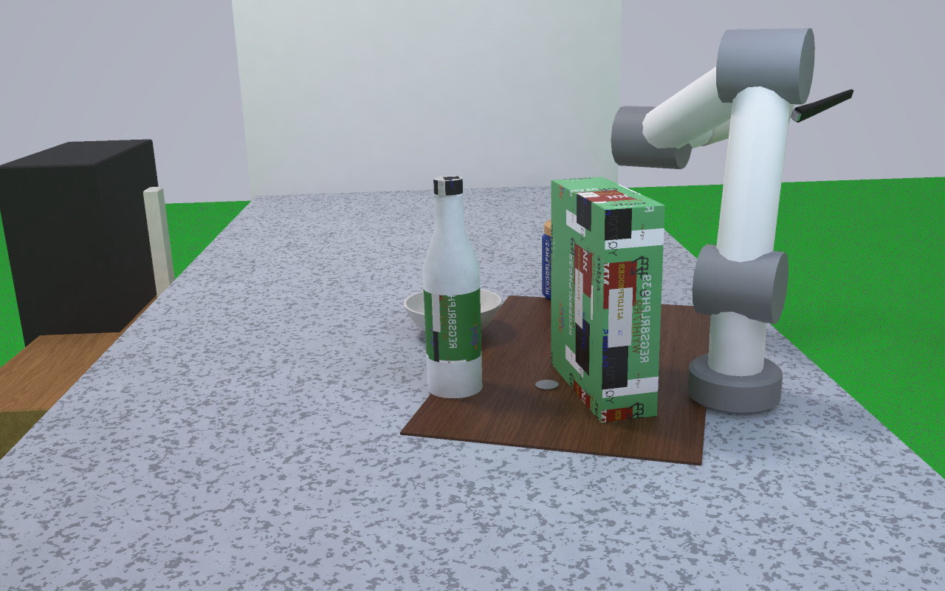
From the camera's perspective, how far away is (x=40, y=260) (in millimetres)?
2114

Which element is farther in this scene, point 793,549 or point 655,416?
point 655,416

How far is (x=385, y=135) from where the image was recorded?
6.911ft

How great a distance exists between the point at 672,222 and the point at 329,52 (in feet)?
9.589

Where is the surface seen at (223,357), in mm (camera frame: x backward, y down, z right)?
(-1103, 76, -305)

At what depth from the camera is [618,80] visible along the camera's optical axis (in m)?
2.095

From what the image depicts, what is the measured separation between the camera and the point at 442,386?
96.0 centimetres

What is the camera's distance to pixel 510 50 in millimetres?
2064

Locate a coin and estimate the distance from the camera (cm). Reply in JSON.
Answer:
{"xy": [546, 385], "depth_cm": 98.3}

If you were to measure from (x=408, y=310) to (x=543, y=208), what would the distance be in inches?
33.04

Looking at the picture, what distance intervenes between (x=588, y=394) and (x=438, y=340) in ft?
0.539

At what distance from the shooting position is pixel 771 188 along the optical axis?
2.860 feet

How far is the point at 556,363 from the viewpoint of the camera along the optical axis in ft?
3.367

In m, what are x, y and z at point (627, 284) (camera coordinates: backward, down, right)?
(-0.856, -0.010, 0.147)

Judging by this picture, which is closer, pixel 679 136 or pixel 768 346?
pixel 679 136

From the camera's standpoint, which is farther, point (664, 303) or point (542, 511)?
point (664, 303)

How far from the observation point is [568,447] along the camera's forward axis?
0.845m

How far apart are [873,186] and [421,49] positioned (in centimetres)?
421.5
